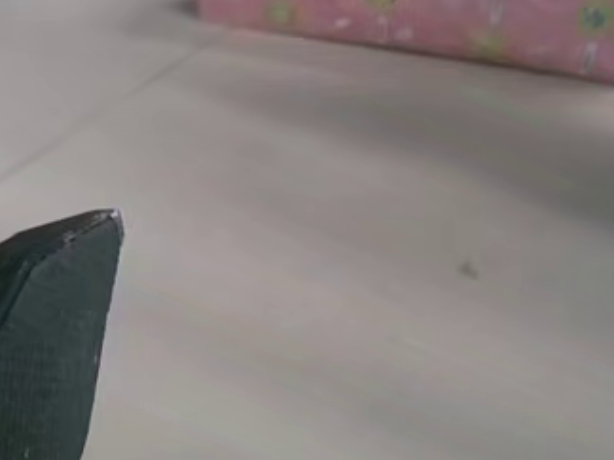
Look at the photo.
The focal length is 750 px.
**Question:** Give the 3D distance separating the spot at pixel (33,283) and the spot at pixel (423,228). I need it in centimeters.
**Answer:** about 24.3 cm

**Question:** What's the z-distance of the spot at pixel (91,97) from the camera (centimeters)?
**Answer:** about 37.7 cm

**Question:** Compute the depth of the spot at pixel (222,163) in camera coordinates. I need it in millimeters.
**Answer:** about 336 mm

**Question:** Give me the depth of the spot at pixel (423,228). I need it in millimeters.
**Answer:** about 306 mm

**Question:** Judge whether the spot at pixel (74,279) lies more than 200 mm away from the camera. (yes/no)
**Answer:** no

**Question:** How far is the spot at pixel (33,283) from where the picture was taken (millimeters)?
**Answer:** about 74 mm

